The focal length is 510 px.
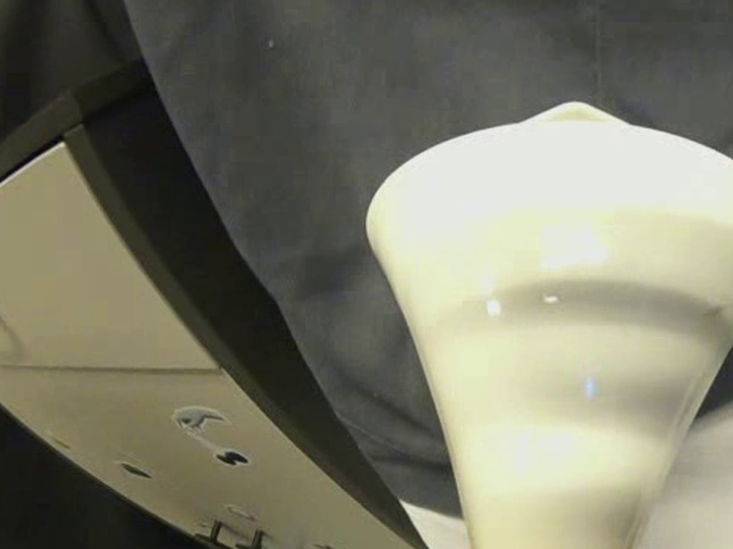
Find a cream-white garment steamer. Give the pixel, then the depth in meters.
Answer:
(570, 371), 0.102 meters

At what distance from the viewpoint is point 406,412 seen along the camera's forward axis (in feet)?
0.676

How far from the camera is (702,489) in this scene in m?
0.165

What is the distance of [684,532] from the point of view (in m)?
0.179

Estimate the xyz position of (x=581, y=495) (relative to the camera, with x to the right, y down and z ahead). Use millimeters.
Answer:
(44, 55, 93)

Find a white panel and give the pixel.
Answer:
[64,355]

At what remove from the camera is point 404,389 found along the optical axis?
199 mm

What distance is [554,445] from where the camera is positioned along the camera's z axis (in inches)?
3.88

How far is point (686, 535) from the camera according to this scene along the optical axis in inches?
7.07

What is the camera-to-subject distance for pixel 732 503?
0.162 meters

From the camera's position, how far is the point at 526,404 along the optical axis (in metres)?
0.105
